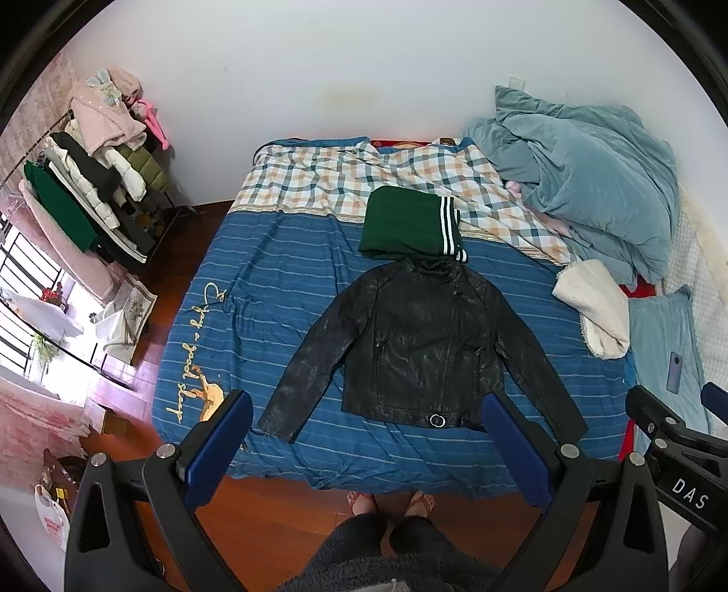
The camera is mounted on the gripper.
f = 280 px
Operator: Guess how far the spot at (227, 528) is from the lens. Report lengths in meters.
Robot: 0.804 m
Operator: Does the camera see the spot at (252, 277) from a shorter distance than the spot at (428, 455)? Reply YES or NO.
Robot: NO
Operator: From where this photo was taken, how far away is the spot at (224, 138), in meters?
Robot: 1.227 m
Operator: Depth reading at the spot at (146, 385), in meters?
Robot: 1.142 m
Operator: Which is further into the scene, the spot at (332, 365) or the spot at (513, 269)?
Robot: the spot at (513, 269)
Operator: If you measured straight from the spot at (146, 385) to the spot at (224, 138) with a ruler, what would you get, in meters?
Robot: 1.447 m
